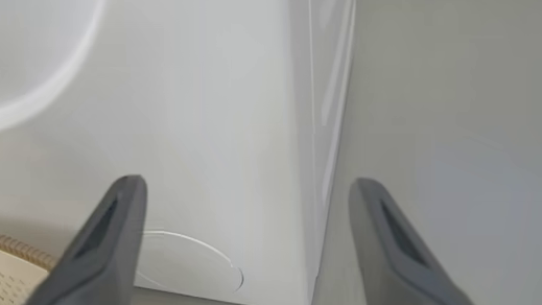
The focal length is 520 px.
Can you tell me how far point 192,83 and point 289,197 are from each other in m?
0.10

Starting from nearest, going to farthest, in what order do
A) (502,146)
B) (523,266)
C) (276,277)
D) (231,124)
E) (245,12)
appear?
(245,12) → (231,124) → (276,277) → (523,266) → (502,146)

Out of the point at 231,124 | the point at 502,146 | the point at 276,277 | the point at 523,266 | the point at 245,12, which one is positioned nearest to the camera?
the point at 245,12

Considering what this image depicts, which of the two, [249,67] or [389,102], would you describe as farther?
[389,102]

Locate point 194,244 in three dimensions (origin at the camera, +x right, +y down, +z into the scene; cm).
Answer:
(-5.8, 7.0, 39.8)

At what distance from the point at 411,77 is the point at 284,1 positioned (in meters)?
0.49

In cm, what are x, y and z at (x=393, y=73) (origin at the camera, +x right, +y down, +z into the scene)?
(15.9, -10.4, 68.4)

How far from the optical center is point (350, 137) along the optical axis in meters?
0.61

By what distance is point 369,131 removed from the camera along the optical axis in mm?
618

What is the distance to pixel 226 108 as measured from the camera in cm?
27.9

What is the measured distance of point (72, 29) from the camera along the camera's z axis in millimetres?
273

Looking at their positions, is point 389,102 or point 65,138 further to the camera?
point 389,102

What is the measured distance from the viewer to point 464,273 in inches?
19.21

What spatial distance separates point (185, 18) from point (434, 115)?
45.6 centimetres

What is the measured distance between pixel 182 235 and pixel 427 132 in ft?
1.11

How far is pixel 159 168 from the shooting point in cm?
33.3

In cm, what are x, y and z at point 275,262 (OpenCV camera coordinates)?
(0.3, 8.0, 39.1)

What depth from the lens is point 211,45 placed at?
247mm

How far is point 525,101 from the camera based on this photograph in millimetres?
630

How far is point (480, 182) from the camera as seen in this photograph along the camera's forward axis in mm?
555

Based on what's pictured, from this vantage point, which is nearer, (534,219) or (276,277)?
(276,277)

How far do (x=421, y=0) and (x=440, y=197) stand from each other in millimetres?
383

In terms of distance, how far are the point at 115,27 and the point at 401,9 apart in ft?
2.05
